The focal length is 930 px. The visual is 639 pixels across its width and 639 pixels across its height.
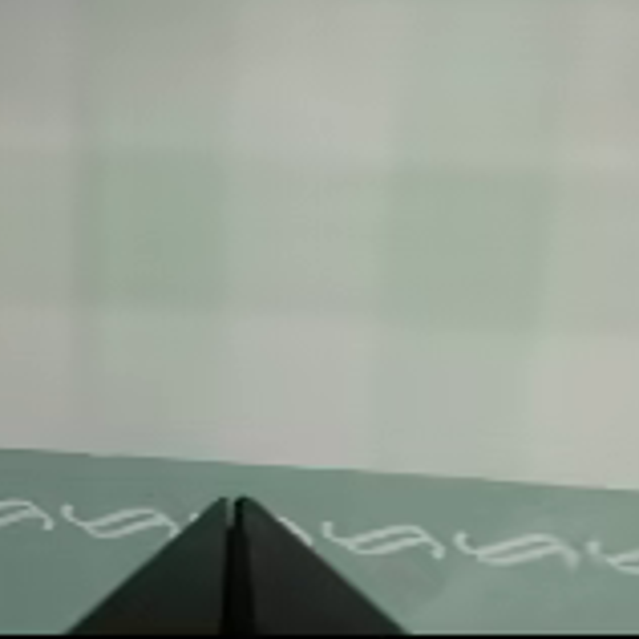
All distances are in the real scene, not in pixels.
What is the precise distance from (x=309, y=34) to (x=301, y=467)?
11.4 cm

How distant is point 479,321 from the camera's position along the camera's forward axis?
9.91 inches

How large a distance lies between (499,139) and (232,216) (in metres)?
0.070

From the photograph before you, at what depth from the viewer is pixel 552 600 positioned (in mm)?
270

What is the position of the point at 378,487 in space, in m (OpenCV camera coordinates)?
(0.016, 0.047, 0.261)

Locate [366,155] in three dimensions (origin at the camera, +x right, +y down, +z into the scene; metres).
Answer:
(0.012, -0.042, 0.241)

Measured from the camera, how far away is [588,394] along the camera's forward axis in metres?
0.257

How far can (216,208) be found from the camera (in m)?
0.242

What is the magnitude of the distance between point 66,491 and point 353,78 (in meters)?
0.137

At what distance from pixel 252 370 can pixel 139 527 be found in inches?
2.25

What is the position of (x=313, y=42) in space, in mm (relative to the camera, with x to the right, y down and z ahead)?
(-2, -69, 234)

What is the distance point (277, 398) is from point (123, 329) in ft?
0.151

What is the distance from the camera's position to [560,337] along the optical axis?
25.4 centimetres

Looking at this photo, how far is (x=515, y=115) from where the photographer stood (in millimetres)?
241

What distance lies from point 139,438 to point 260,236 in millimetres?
65

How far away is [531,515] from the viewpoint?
26.5 cm

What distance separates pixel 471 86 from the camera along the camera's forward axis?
0.239 meters

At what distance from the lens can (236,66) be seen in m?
0.235
